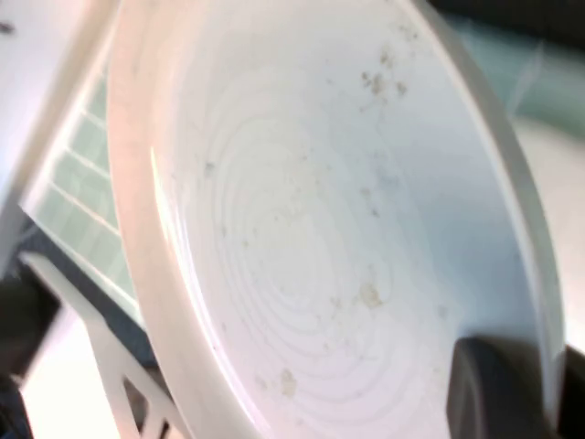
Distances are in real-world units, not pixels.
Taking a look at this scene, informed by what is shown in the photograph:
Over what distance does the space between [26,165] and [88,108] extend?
10.3cm

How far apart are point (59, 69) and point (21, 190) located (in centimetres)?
13.2

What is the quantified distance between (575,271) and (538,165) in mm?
61

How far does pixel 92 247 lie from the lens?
0.509 m

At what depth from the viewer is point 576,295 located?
0.287 m

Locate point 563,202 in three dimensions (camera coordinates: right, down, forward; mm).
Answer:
(149, -13, 299)

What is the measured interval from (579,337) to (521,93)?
0.143m

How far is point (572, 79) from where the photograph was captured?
0.315 meters

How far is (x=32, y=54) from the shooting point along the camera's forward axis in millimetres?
598

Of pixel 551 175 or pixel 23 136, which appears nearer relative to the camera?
pixel 551 175

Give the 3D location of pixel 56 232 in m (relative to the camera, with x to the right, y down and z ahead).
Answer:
(-0.223, 0.007, 0.541)

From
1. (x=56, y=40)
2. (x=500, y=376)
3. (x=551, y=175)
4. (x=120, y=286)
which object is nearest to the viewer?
(x=500, y=376)

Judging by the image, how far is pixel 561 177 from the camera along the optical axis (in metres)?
0.302

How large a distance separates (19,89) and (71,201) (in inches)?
6.49

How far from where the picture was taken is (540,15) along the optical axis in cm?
32.3

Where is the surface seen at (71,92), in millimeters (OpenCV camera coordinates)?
(-212, -132, 553)

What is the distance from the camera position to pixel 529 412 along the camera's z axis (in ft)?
0.280

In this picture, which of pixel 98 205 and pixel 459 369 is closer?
pixel 459 369

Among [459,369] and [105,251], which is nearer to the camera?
[459,369]

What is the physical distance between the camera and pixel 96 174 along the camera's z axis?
0.519m

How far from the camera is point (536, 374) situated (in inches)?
4.19

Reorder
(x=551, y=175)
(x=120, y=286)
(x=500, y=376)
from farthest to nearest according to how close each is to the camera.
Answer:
(x=120, y=286) → (x=551, y=175) → (x=500, y=376)

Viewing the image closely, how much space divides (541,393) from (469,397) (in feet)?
0.053
